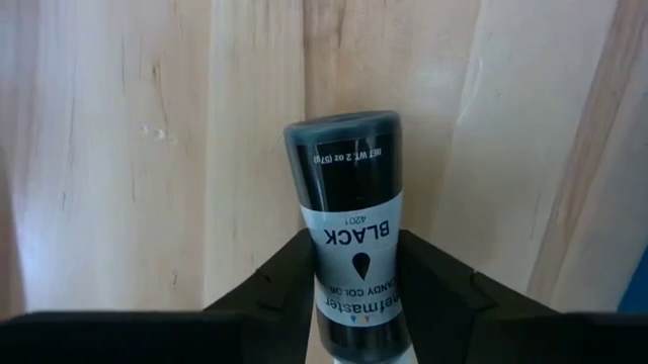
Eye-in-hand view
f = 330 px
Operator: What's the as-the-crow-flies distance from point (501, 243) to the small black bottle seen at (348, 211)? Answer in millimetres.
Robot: Somewhere around 75 mm.
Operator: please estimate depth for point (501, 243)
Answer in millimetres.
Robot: Close to 128 mm.
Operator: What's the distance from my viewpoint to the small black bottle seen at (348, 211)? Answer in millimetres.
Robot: The depth is 90 mm.
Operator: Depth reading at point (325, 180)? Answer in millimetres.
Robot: Approximately 89 mm.
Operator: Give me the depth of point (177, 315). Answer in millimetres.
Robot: Close to 35 mm.
